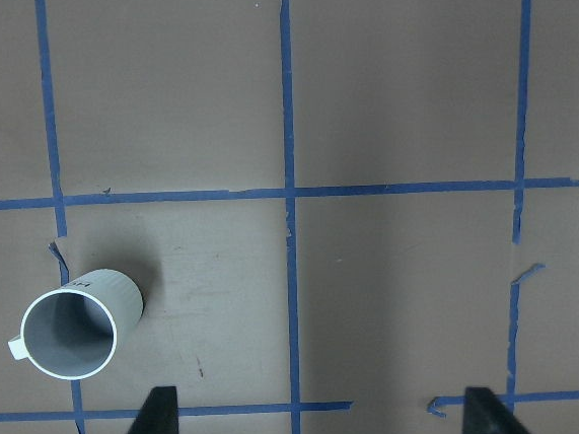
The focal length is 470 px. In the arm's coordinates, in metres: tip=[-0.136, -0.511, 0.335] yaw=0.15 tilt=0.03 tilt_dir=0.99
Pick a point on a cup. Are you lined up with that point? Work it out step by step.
Cup: pixel (69, 335)
Spot straight below the gripper: (288, 256)
Error right in the image ~ -0.220 m
Error up in the image ~ -0.069 m
Image right, in the arm's axes = (cos(yaw), sin(yaw)) = (cos(0.15), sin(0.15)) = (0.989, 0.149)
Image up, in the arm's axes = (-sin(yaw), cos(yaw)) = (-0.149, 0.989)
Move = error right * image right + error up * image up = -0.220 * (0.989, 0.149) + (-0.069) * (-0.149, 0.989) = (-0.207, -0.101) m
New position = tip + move = (-0.136, -0.511) + (-0.207, -0.101) = (-0.343, -0.612) m
Length of the move = sqrt((-0.207)**2 + (-0.101)**2) = 0.230 m
Lined up (within 0.02 m)? 0.230 >= 0.02, so no
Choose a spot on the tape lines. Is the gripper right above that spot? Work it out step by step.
Tape lines: pixel (288, 137)
Spot straight below the gripper: (288, 256)
Error right in the image ~ 0.001 m
Error up in the image ~ 0.123 m
Image right, in the arm's axes = (cos(yaw), sin(yaw)) = (cos(0.15), sin(0.15)) = (0.989, 0.149)
Image up, in the arm's axes = (-sin(yaw), cos(yaw)) = (-0.149, 0.989)
Move = error right * image right + error up * image up = 0.001 * (0.989, 0.149) + 0.123 * (-0.149, 0.989) = (-0.017, 0.122) m
New position = tip + move = (-0.136, -0.511) + (-0.017, 0.122) = (-0.153, -0.389) m
Length of the move = sqrt((-0.017)**2 + 0.122**2) = 0.123 m
Lined up (within 0.02 m)? 0.123 >= 0.02, so no
